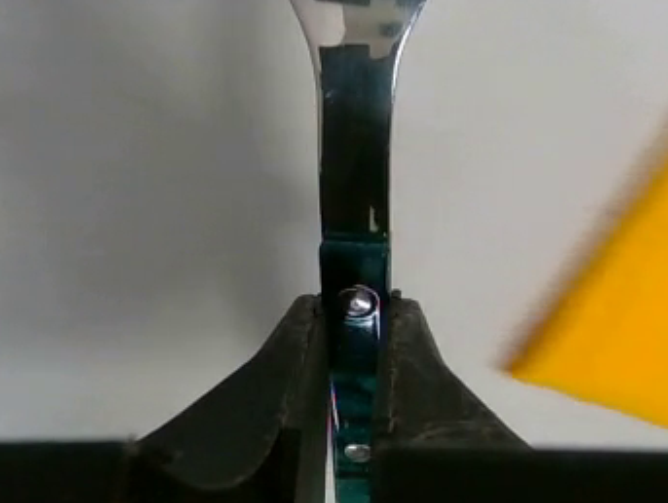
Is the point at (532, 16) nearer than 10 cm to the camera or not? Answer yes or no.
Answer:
no
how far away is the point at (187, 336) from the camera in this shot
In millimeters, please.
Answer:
about 200 mm
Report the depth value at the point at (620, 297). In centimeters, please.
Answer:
about 21.5 cm
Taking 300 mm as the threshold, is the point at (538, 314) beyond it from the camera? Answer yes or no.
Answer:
no
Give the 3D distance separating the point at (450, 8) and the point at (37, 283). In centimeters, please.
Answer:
about 11.2 cm
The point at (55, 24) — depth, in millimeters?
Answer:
about 146 mm
